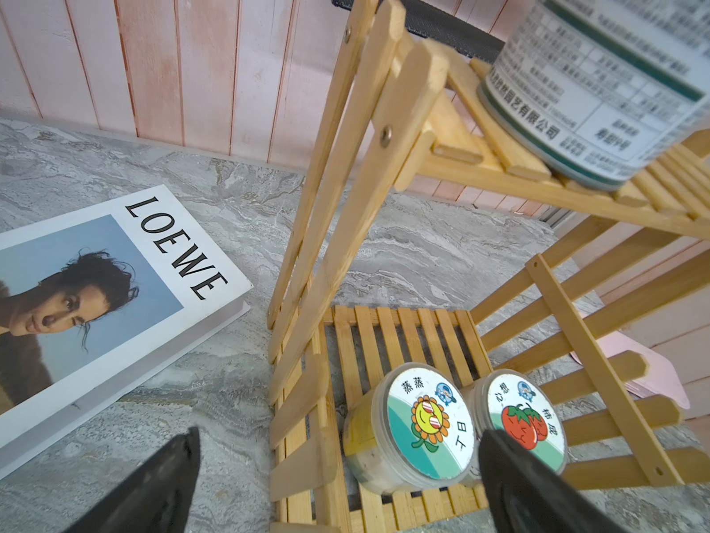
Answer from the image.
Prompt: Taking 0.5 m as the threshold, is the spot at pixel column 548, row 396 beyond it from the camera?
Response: no

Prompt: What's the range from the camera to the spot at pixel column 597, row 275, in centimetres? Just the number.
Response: 29.4

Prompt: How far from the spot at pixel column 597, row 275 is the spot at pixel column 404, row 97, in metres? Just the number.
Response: 0.301

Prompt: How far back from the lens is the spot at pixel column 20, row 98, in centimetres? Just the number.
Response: 38.5

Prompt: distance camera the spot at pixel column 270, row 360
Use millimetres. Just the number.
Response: 304

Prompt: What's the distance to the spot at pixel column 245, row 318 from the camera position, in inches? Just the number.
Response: 12.9

